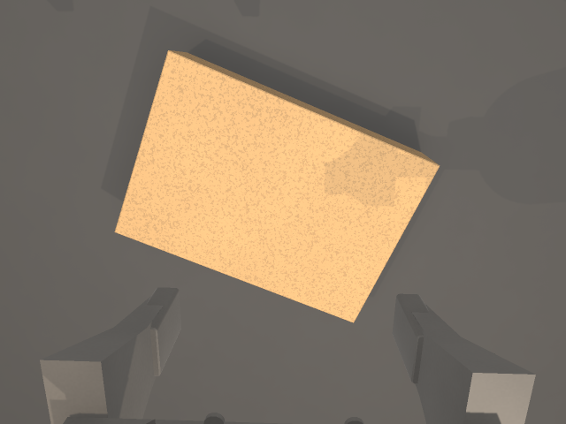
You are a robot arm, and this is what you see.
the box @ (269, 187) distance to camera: 329 millimeters
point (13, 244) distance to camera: 415 millimeters
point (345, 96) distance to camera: 356 millimeters
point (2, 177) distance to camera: 392 millimeters
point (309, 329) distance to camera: 433 millimeters
